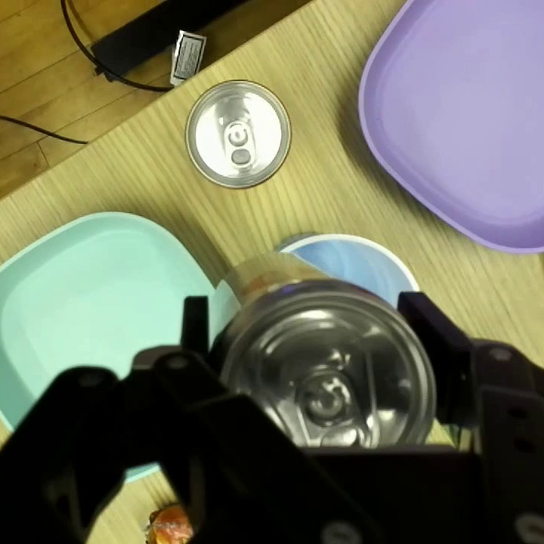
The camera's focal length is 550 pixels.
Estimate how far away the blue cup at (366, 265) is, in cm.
37.3
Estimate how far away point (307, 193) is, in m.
0.392
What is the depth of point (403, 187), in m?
0.350
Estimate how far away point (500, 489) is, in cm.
7.8
